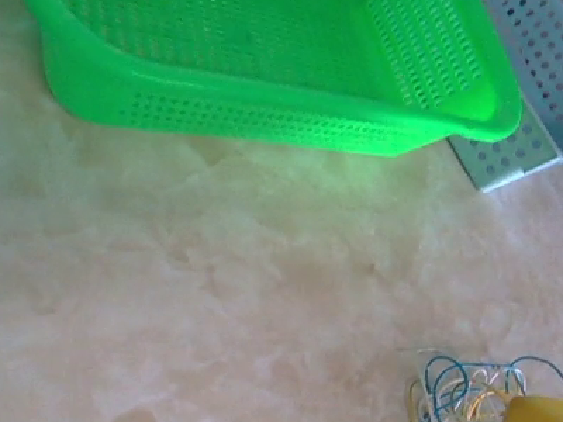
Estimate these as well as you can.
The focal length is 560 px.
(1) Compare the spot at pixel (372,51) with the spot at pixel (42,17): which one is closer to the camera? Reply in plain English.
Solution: Of the spot at pixel (372,51) and the spot at pixel (42,17), the one in front from the camera's view is the spot at pixel (42,17).
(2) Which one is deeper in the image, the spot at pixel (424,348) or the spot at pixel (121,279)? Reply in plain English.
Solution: Out of the spot at pixel (121,279) and the spot at pixel (424,348), the one further from the camera is the spot at pixel (424,348).
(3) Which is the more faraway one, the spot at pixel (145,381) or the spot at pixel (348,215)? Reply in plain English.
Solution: Between the spot at pixel (145,381) and the spot at pixel (348,215), the greater distance from the camera belongs to the spot at pixel (348,215).
